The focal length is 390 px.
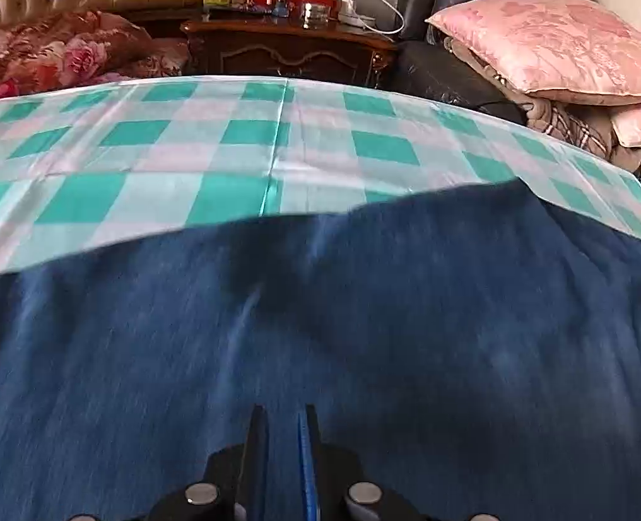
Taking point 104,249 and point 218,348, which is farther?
point 104,249

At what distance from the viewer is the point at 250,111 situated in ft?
1.167

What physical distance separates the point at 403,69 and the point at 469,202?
0.810 metres

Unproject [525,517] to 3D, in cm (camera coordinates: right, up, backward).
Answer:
(8.5, -9.7, -11.3)

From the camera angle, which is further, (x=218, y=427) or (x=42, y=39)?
(x=42, y=39)

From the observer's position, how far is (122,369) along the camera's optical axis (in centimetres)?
14.0

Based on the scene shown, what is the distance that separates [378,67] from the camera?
986 mm

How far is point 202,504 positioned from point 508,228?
0.232 metres

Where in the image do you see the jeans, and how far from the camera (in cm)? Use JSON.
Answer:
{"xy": [223, 350], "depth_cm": 14.8}

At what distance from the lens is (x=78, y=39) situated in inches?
29.03

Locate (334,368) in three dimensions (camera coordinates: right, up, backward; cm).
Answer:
(0.6, -4.3, -15.0)

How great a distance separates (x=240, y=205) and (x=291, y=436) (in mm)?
153

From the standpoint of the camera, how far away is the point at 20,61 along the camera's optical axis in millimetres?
582

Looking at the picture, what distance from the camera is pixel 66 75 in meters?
0.682

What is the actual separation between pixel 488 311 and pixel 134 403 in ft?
0.556

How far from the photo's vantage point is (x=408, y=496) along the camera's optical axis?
117 mm

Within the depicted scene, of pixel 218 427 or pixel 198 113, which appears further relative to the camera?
pixel 198 113

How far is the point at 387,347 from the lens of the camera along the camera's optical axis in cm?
16.0
